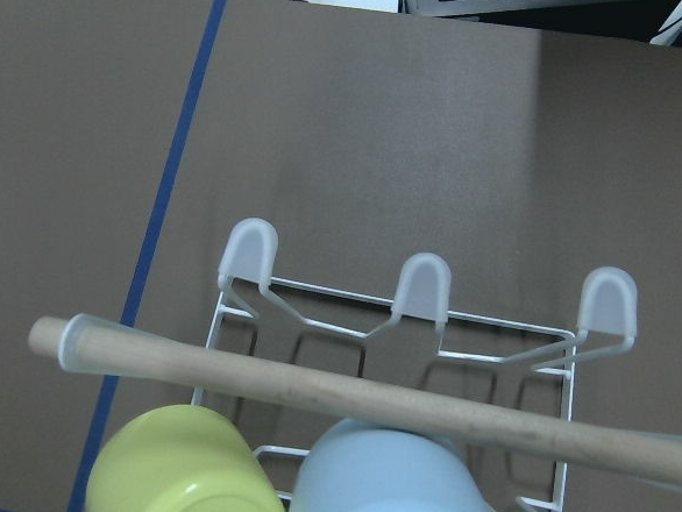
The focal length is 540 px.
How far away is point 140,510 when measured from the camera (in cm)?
18.1

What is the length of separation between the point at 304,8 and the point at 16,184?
25.3cm

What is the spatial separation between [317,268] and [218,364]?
190mm

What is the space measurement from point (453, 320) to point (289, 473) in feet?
0.46

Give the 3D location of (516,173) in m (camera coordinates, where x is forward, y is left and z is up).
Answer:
(0.378, -0.123, 0.058)

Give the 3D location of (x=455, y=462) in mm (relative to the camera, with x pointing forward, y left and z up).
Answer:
(166, -36, -64)

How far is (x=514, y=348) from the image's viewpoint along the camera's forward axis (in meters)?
0.34

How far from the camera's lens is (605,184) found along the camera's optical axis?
14.67 inches

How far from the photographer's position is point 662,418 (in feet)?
1.08

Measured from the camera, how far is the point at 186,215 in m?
0.38

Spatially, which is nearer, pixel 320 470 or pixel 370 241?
pixel 320 470

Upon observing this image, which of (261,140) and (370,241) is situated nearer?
(370,241)

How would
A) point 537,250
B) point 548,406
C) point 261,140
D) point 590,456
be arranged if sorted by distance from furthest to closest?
1. point 261,140
2. point 537,250
3. point 548,406
4. point 590,456

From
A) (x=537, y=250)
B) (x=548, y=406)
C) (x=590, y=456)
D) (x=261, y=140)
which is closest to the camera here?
(x=590, y=456)

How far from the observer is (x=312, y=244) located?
37.2 centimetres

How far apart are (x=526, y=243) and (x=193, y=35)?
29.7 centimetres

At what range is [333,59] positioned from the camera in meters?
0.41

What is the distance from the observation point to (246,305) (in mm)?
359

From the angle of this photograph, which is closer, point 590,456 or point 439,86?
point 590,456

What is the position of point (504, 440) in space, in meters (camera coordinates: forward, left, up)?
(0.168, -0.052, -0.058)

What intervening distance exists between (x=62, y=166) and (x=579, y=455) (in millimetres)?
385

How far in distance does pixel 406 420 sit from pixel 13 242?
337mm

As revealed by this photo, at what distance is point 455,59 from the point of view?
40.4cm
